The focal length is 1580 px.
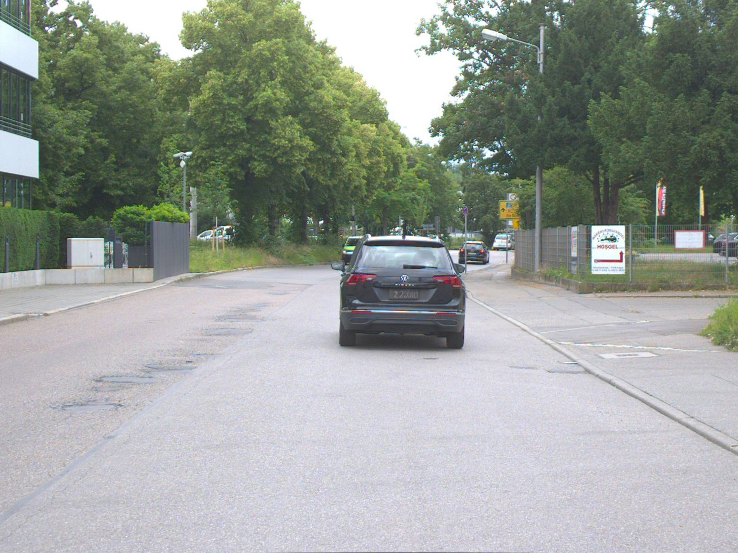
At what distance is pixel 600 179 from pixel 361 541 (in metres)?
48.6

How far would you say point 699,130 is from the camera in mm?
41239

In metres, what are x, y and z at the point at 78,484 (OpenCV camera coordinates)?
(-1.81, 1.29, 9.89)

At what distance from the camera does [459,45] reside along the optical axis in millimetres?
61413

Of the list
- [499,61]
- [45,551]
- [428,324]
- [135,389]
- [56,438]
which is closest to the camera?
[45,551]

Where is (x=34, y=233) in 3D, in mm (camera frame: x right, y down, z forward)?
(-9389, -1189, 44532)

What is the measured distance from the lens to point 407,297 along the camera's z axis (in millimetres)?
21771

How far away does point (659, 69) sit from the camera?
139ft

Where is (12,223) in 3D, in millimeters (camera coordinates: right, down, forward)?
(-9443, -1396, 41960)

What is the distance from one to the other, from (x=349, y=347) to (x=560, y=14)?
40.3m

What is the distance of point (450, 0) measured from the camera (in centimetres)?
6123

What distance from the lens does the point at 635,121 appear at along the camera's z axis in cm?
4308

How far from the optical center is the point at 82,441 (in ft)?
39.1

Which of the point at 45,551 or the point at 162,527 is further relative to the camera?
the point at 162,527

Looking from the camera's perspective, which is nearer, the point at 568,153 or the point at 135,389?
the point at 135,389

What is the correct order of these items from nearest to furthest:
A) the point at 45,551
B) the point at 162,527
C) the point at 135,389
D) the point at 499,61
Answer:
1. the point at 45,551
2. the point at 162,527
3. the point at 135,389
4. the point at 499,61

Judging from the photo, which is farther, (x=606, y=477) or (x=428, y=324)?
(x=428, y=324)

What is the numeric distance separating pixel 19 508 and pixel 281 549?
190 cm

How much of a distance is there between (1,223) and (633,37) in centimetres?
2176

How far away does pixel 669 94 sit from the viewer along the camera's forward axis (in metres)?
41.2

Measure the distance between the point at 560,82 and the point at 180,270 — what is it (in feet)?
46.1

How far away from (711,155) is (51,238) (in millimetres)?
19494

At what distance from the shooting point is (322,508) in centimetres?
919
